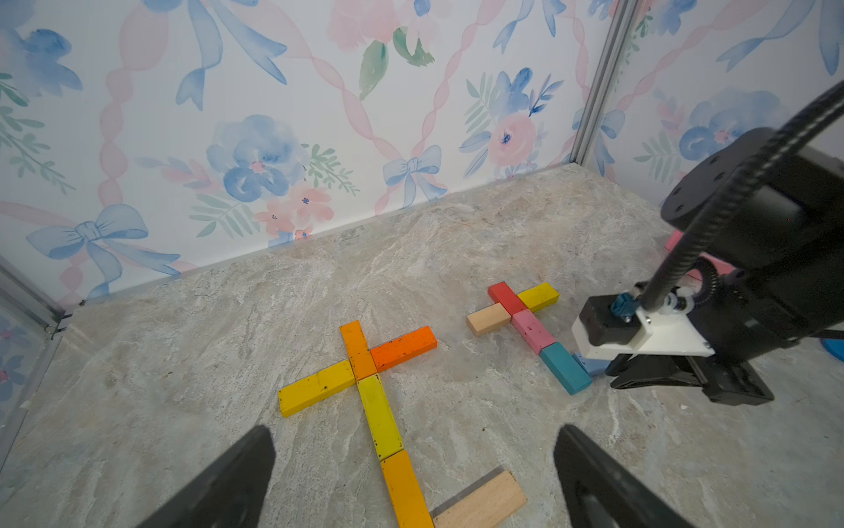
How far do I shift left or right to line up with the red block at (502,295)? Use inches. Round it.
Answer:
5 in right
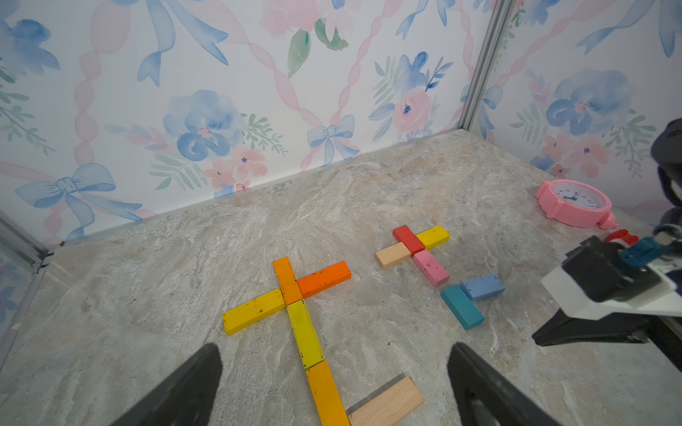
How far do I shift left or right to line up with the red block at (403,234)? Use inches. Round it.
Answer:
5 in right
